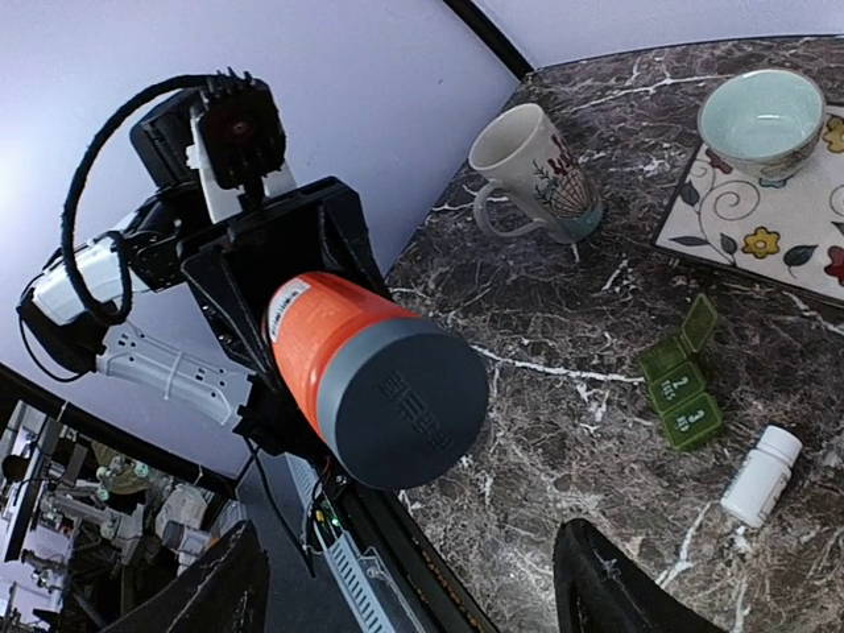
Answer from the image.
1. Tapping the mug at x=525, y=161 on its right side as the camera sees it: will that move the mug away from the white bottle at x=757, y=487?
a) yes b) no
a
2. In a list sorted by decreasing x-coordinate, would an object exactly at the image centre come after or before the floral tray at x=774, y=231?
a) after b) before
a
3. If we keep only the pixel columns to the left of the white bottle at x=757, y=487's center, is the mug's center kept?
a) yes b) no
a
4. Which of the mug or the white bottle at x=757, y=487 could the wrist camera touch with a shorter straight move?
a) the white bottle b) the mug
a
